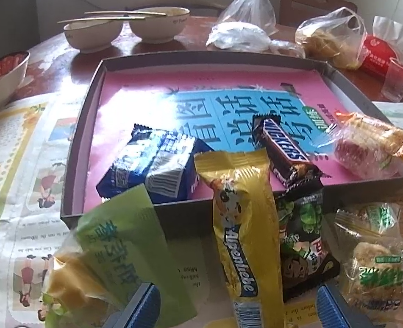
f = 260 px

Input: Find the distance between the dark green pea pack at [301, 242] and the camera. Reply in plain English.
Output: Approximately 13.1 centimetres.
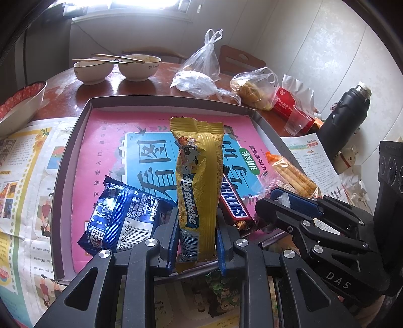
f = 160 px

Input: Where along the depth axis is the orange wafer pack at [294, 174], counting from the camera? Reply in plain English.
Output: It's roughly 17.2 centimetres from the lens.
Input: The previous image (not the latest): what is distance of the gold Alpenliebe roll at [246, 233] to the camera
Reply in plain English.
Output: 11.6 centimetres, roughly.
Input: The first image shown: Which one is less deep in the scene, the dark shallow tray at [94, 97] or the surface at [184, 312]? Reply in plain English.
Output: The surface at [184, 312].
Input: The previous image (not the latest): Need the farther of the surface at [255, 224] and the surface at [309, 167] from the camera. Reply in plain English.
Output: That's the surface at [309, 167].
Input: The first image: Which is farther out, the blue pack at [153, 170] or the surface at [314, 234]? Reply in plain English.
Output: Probably the blue pack at [153, 170].
